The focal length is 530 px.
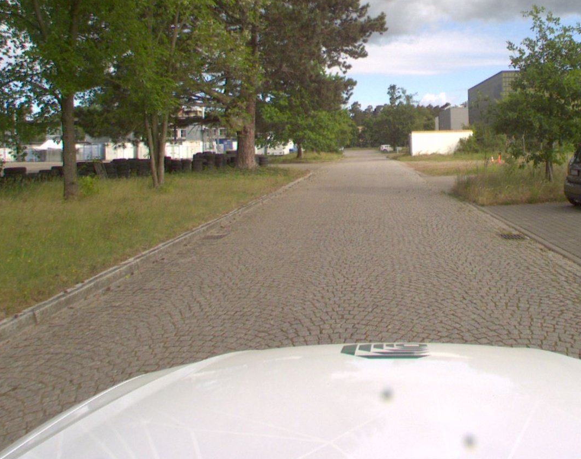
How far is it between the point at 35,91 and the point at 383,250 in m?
9.61

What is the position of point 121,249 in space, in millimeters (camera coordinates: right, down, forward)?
(-2308, 230, 8079)

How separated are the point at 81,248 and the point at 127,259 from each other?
23.2 inches

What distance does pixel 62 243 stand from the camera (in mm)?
8218

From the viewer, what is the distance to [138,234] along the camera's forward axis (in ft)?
29.4

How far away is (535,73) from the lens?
13458 mm

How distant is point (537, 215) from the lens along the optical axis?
1081 cm

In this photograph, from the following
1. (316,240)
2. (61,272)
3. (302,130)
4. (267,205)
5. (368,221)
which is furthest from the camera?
(302,130)

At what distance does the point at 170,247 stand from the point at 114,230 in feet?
3.03

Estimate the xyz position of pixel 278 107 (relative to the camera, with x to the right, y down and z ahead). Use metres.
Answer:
(-0.93, -11.60, 50.43)

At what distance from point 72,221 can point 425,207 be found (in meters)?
7.61

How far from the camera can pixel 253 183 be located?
60.9 feet

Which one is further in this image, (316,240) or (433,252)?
(316,240)

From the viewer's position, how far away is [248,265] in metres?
7.36

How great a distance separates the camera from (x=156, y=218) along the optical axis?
10217 millimetres

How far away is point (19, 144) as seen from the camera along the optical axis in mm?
15980

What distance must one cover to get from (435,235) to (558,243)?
1.98 m

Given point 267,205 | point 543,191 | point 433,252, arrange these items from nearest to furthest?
point 433,252, point 543,191, point 267,205

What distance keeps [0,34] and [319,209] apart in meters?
8.24

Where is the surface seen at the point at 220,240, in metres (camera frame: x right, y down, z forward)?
(-1.15, 0.15, 9.66)

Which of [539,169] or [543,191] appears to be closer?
[543,191]

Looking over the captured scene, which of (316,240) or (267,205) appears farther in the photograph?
(267,205)

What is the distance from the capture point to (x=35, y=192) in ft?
48.2
